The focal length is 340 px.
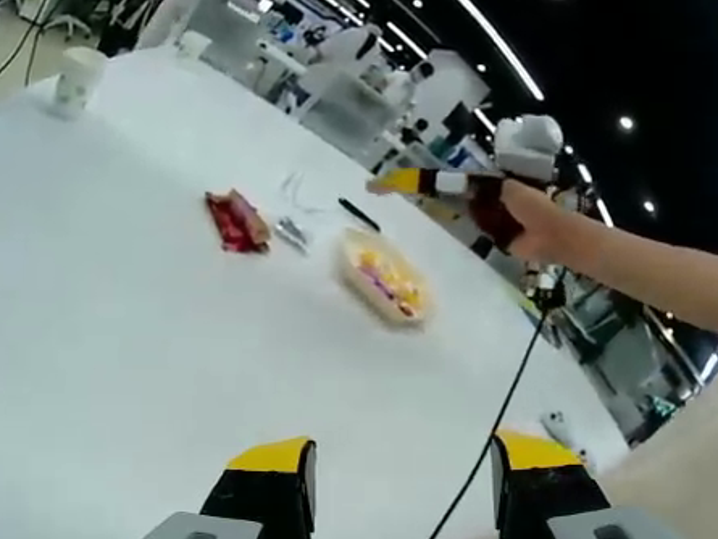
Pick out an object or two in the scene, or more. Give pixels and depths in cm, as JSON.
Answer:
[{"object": "packet", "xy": [237, 220], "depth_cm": 40.1}]

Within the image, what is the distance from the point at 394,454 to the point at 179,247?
31.0 centimetres

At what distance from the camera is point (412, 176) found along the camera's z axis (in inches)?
14.19

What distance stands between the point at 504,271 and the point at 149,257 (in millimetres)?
1829

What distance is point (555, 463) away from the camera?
2.86 inches

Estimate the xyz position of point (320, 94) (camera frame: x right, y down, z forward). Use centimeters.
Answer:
(-22.0, -90.6, 161.3)

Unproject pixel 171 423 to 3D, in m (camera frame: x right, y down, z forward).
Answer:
(-0.136, 0.106, 0.199)

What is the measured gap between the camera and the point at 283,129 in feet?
2.913

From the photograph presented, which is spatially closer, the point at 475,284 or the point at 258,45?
the point at 475,284

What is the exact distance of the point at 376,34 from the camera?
78.33 inches

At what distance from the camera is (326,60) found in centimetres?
202.7

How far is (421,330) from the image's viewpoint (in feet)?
1.881

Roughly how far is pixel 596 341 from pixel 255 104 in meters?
2.380

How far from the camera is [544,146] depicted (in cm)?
30.9

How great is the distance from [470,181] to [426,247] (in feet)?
2.163

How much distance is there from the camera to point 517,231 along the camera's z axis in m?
0.346

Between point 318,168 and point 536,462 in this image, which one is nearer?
point 536,462

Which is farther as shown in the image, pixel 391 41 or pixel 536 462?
pixel 391 41
